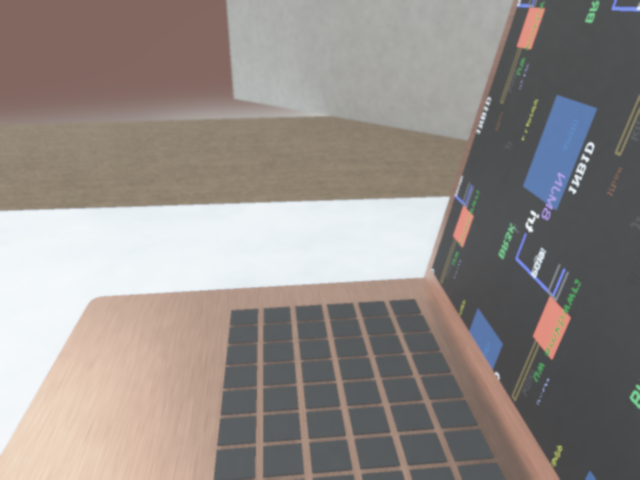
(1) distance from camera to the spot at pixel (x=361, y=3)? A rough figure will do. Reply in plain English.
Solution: The camera sees the spot at pixel (x=361, y=3) at a depth of 12 feet.
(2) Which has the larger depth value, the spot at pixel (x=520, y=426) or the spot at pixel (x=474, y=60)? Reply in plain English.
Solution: Comparing how far the spot at pixel (x=520, y=426) and the spot at pixel (x=474, y=60) are from the camera, the farther is the spot at pixel (x=474, y=60).
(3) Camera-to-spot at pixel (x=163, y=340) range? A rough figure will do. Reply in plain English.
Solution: The spot at pixel (x=163, y=340) is at a depth of 1 foot.
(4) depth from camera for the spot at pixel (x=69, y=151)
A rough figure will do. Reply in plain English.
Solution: From where the picture was taken, the spot at pixel (x=69, y=151) is about 11 feet away.
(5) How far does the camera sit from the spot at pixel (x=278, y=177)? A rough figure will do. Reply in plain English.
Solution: Relative to the camera, the spot at pixel (x=278, y=177) sits at a depth of 9 feet.
